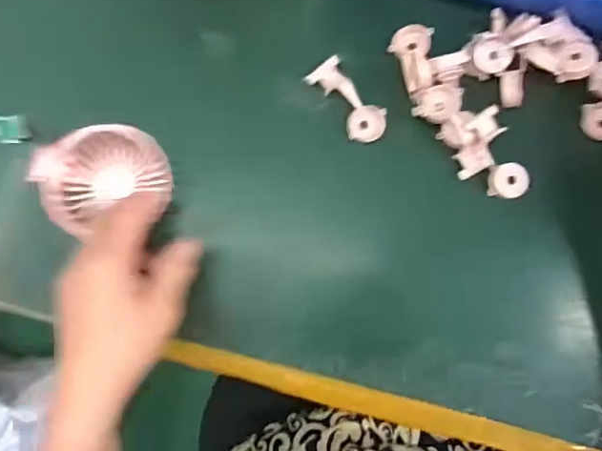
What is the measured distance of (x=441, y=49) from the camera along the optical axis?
0.438m

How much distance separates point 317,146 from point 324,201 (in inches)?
1.93

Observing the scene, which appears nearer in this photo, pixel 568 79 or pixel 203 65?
pixel 568 79

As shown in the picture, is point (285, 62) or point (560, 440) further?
point (285, 62)

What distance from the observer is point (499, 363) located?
1.399 ft

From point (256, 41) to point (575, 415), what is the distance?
0.403 meters

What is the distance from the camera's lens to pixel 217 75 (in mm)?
472

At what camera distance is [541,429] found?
16.43 inches

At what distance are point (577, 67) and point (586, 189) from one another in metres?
0.097

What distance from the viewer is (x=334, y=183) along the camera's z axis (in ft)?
1.538

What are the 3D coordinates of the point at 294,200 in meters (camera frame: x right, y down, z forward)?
(-0.006, -0.022, 0.479)

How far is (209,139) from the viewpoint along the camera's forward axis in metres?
0.480

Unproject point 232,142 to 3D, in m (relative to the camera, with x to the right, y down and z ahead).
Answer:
(-0.062, -0.075, 0.481)

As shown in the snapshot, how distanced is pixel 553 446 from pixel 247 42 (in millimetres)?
414

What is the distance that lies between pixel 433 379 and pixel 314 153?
21.3cm

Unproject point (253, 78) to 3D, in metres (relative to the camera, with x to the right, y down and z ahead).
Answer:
(-0.042, -0.130, 0.470)

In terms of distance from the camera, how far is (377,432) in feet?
1.550

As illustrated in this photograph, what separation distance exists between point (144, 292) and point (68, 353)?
61 mm

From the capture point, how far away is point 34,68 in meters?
0.482

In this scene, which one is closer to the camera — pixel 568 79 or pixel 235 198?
pixel 568 79

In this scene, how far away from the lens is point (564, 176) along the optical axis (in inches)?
16.93
